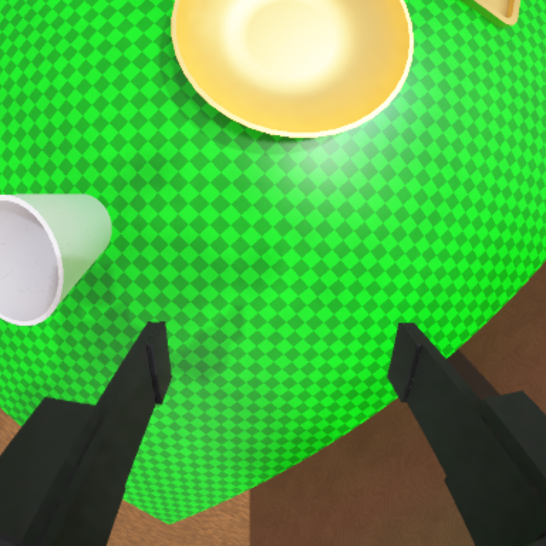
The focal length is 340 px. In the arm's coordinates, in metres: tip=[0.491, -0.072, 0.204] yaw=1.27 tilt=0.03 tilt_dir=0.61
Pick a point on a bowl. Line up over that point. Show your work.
Bowl: pixel (295, 60)
Going straight down, the gripper lands at: (264, 243)
Error right in the image ≈ 0.020 m
Error up in the image ≈ 0.142 m
Image right, in the arm's axes = (cos(yaw), sin(yaw)) = (cos(1.27), sin(1.27)) = (0.296, 0.955)
Image up, in the arm's axes = (-sin(yaw), cos(yaw)) = (-0.955, 0.296)
Move = error right × image right + error up × image up = 0.020 × (0.296, 0.955) + 0.142 × (-0.955, 0.296) = (-0.130, 0.061) m
Goal = tip + move = (0.491, -0.072) + (-0.130, 0.061) = (0.361, -0.011) m
Distance to move = √((-0.130)² + 0.061²) = 0.144 m
Lined up to begin with (within 0.02 m)? 0.144 ≥ 0.02, so no
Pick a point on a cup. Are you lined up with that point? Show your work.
Cup: pixel (27, 253)
Going straight down, the gripper lands at: (264, 243)
Error right in the image ≈ -0.181 m
Error up in the image ≈ 0.005 m (measured in the arm's xy plane; from this camera angle, the point appears below the landing spot)
Image right, in the arm's axes = (cos(yaw), sin(yaw)) = (cos(1.27), sin(1.27)) = (0.296, 0.955)
Image up, in the arm's axes = (-sin(yaw), cos(yaw)) = (-0.955, 0.296)
Move = error right × image right + error up × image up = -0.181 × (0.296, 0.955) + 0.005 × (-0.955, 0.296) = (-0.058, -0.171) m
Goal = tip + move = (0.491, -0.072) + (-0.058, -0.171) = (0.433, -0.243) m
Distance to move = √((-0.058)² + (-0.171)²) = 0.181 m
Lined up (within 0.02 m)? 0.181 ≥ 0.02, so no
